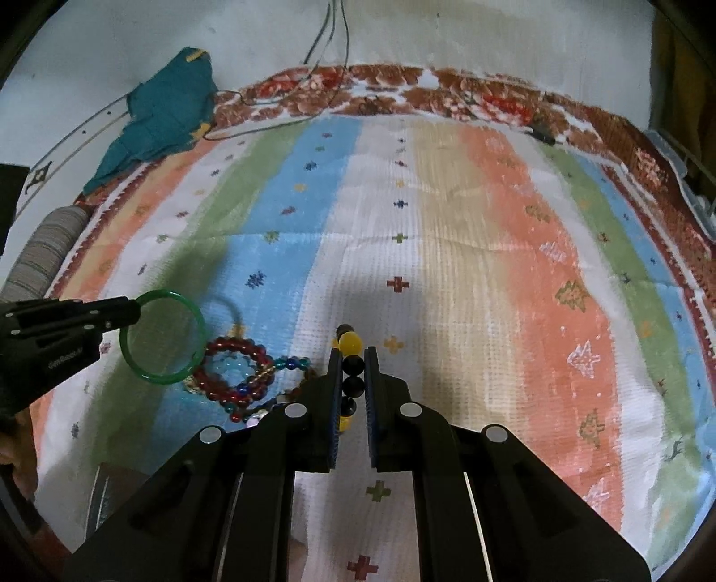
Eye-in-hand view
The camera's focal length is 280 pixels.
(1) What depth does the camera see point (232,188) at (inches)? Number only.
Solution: 15
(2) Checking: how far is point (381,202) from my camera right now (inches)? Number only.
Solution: 13
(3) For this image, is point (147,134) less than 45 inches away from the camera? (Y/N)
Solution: Y
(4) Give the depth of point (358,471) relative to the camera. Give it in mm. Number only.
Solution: 159
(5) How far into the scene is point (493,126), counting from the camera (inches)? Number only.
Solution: 19
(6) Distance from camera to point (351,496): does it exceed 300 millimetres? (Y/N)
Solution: N
